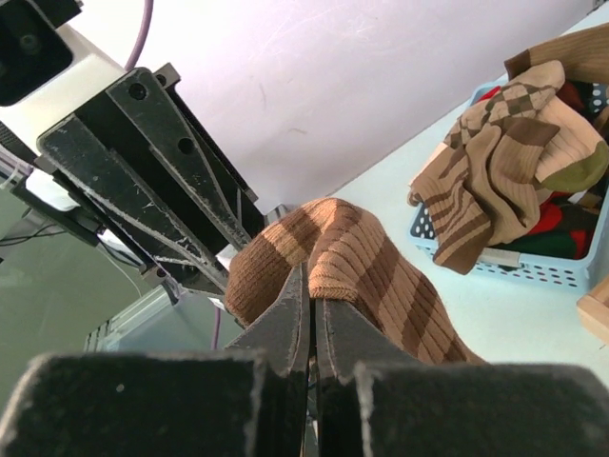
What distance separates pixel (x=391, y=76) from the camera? That's 29.8 in.
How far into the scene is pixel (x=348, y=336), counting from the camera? Looks like 3.3 in.
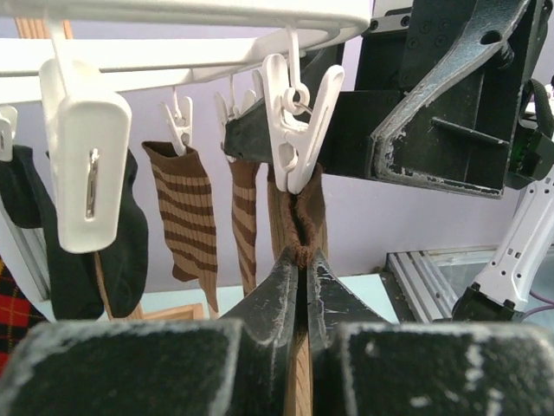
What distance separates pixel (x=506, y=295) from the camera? That's 18.2 in.
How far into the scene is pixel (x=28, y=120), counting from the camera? Looks like 26.0 in.
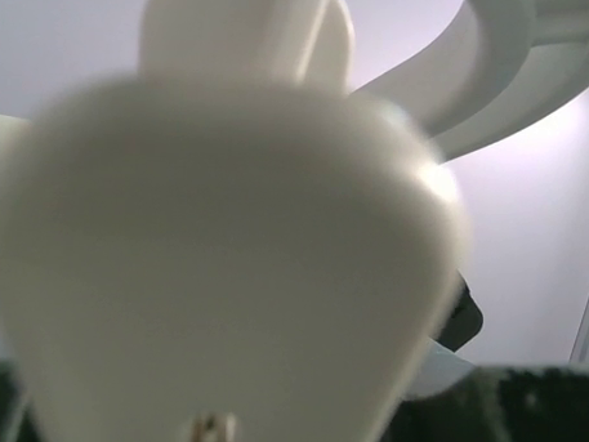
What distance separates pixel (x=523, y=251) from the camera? That's 27.2 in.
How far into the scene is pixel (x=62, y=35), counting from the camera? Looks like 21.1 in.
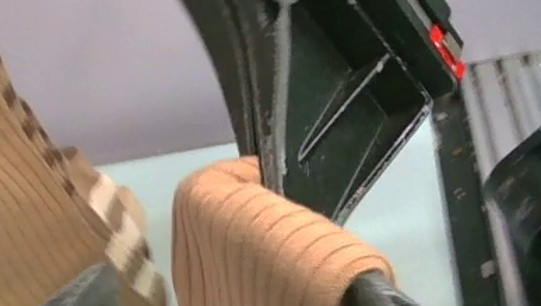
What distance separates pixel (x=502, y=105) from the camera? That's 27.3 in.
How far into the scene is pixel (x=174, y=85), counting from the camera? Looks like 31.4 in.
